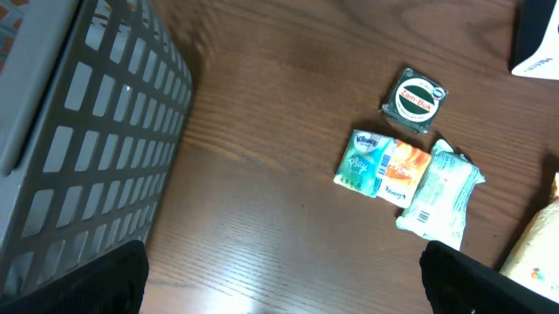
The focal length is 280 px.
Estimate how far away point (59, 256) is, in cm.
18.3
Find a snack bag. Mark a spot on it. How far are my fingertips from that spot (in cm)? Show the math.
Where the fingertips would meet: pixel (278, 257), depth: about 9.5 cm
Snack bag: pixel (410, 160), depth: about 35.1 cm
Forward = object depth - fingertip depth = 35.1 - 9.5 = 25.6 cm
Right of the fingertips: about 16.1 cm
Down from the fingertips: about -3.0 cm
Distance = sqrt(forward^2 + right^2 + down^2) = sqrt(25.6^2 + 16.1^2 + (-3.0)^2) = 30.4 cm
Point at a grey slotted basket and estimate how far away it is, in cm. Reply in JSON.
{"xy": [106, 132], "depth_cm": 19.8}
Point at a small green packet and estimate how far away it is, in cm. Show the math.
Pixel: (417, 95)
Edge pixels: (402, 123), (428, 79)
Span in pixels = sqrt((428 - 402)^2 + (123 - 79)^2) = 51 px
Actual span: about 6.5 cm
Distance from the camera = focal length * actual span / span in pixels = 280 * 6.5 / 51 = 35.7 cm
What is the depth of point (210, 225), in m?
0.381
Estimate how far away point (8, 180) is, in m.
0.134
